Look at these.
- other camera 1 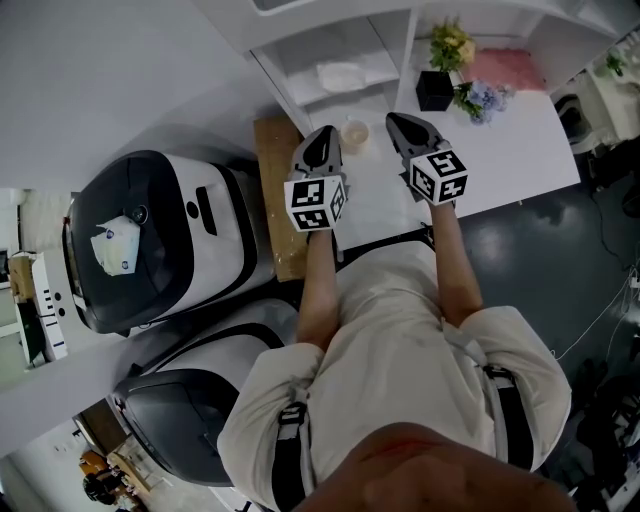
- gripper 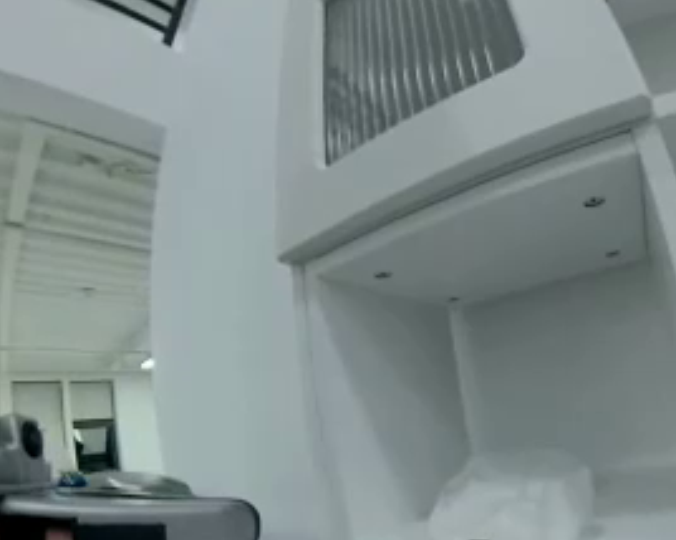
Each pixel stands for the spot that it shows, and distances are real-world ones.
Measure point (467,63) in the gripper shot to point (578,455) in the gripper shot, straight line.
15.6 in.
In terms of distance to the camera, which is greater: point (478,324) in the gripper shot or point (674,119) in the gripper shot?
Point (478,324) in the gripper shot.
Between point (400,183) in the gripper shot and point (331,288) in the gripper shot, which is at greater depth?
Point (331,288) in the gripper shot.
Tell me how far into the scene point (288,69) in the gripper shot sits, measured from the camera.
16.3 in.
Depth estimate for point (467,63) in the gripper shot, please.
10.0 in.
